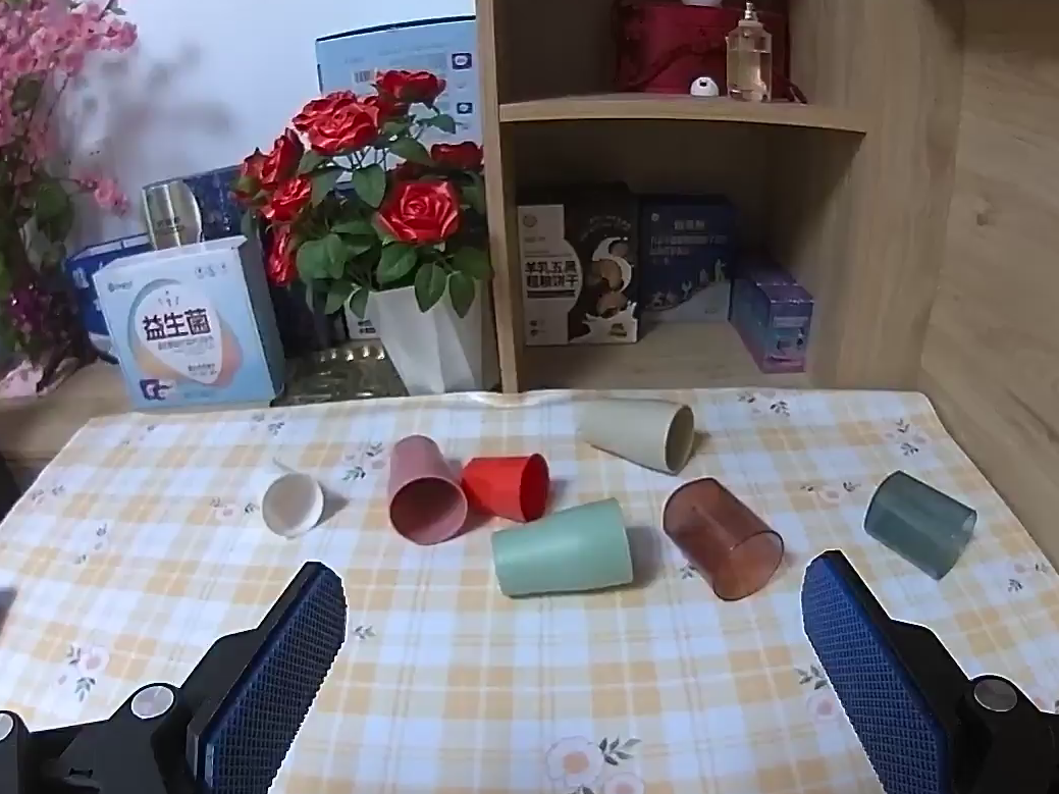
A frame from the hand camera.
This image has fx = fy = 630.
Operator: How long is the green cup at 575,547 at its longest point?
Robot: 10.4 cm.
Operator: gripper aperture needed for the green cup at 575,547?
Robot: 6.3 cm.
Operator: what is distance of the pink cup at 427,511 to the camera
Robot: 57.5 cm.
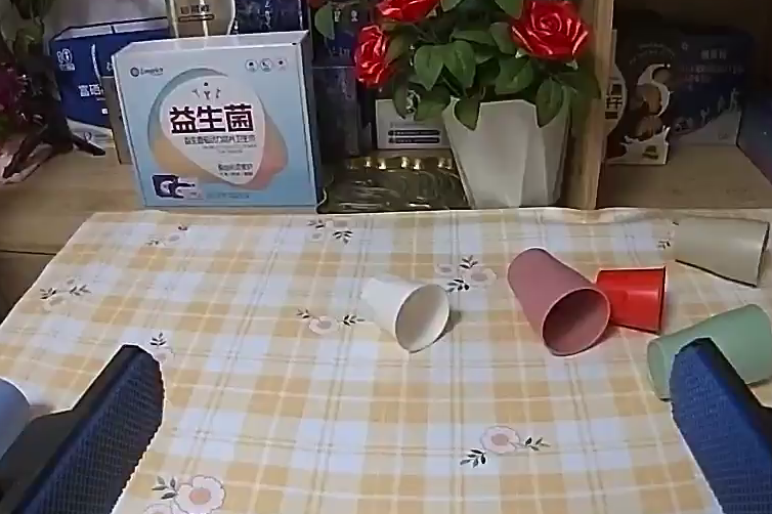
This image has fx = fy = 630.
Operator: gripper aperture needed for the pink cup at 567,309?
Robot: 6.2 cm.
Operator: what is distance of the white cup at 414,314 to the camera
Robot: 57.2 cm.
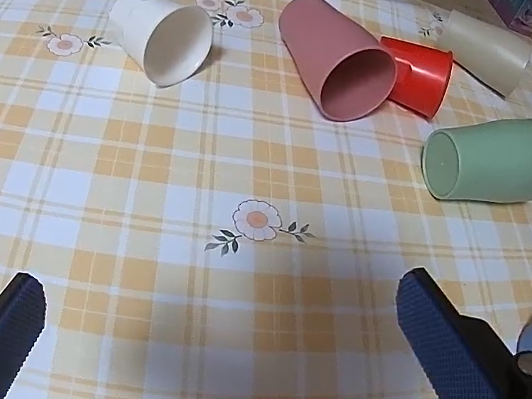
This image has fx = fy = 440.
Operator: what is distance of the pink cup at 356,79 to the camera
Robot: 35.5 cm.
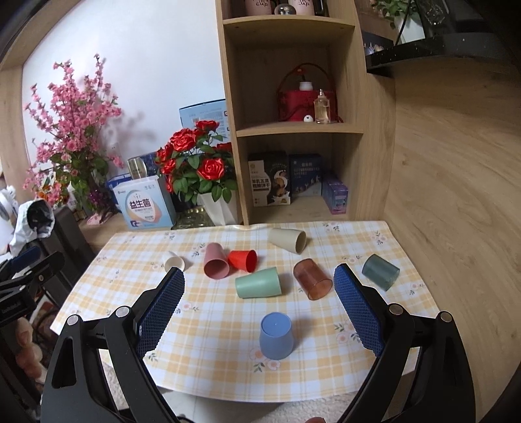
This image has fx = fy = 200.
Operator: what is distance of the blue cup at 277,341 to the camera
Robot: 28.9 cm.
